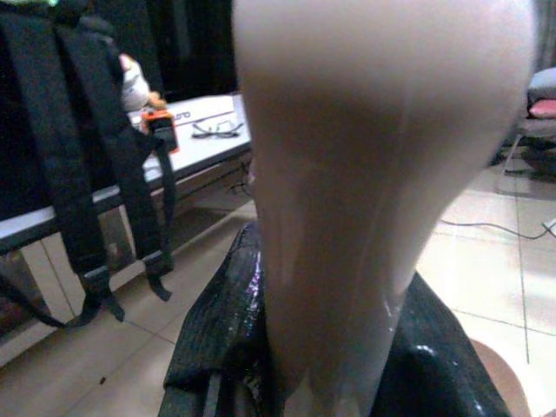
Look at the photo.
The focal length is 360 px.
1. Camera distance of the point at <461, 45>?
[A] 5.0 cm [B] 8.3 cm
A
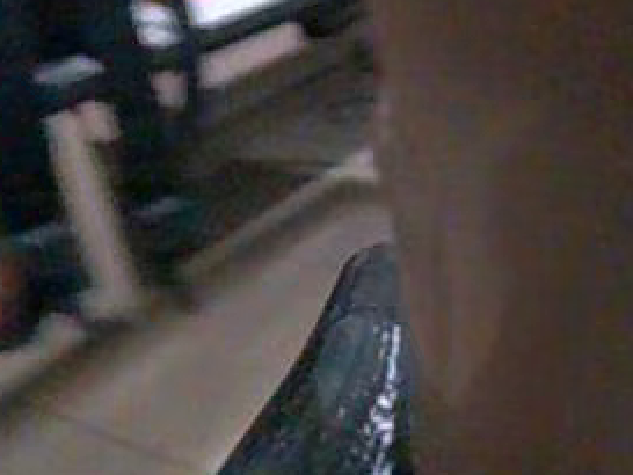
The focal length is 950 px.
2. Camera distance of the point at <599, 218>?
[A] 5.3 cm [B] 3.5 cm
A
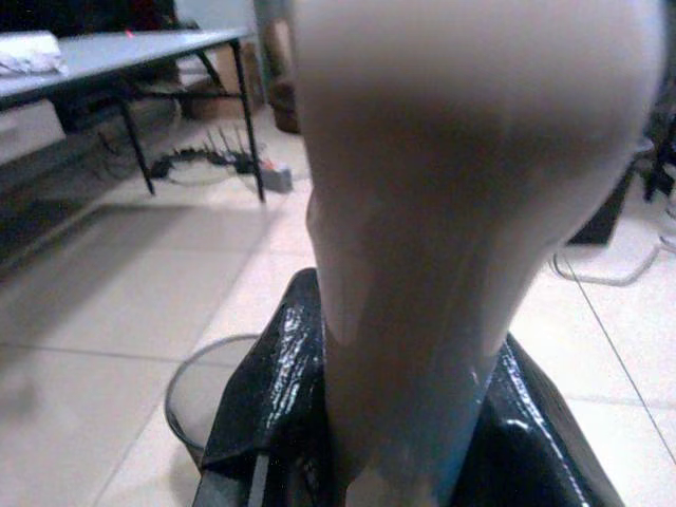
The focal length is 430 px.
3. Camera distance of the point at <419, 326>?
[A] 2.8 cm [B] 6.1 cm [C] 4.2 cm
B
